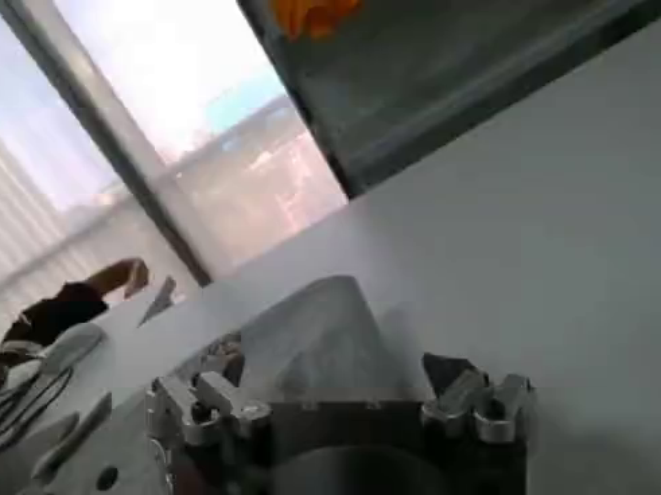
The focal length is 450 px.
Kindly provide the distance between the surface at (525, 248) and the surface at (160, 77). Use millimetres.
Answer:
1582 mm.
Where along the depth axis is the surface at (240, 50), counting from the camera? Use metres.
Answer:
1.52 m.
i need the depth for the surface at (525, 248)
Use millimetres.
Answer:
290 mm.
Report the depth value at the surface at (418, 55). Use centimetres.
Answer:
139 cm.
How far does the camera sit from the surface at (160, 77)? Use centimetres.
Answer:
156 cm.
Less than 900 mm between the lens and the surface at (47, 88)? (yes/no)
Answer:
No.
